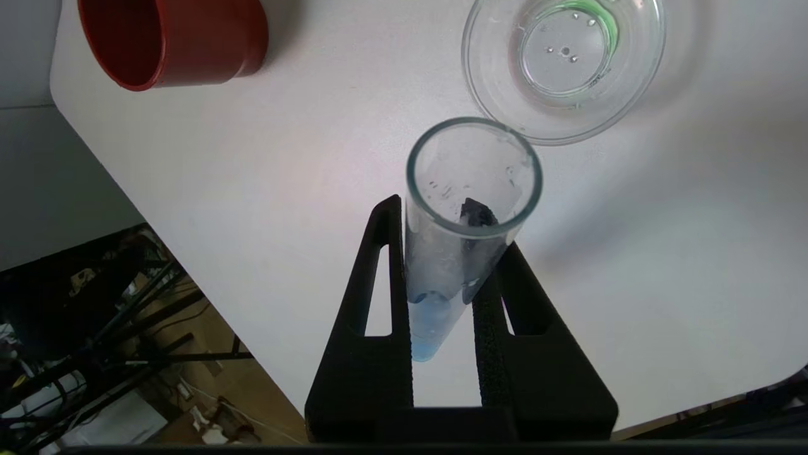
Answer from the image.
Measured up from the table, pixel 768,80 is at 0mm.
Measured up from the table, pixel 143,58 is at 65mm.
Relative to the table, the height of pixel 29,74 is 22mm.
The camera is 254mm above the table.
